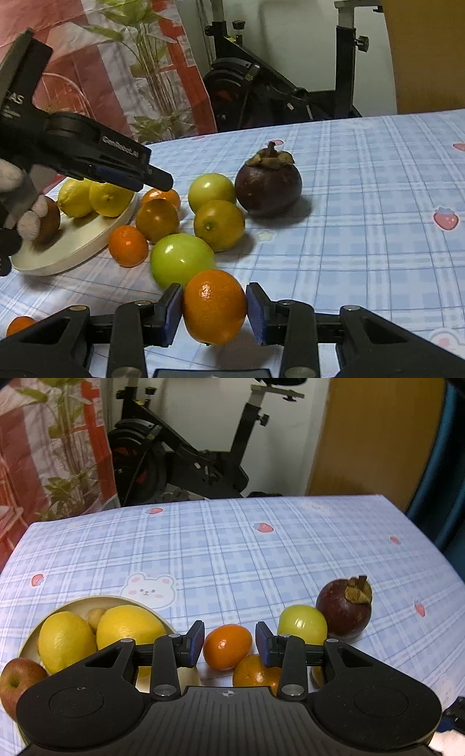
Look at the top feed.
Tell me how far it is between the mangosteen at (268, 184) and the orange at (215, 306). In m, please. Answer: ~0.144 m
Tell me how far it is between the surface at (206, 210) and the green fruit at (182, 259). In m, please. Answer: ~0.050 m
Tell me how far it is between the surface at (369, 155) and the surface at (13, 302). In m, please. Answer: ~0.456 m
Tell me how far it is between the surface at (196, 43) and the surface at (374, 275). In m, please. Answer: ~1.513 m
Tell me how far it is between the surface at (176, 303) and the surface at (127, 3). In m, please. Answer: ~1.166 m
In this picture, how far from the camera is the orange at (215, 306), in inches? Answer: ~4.8 in
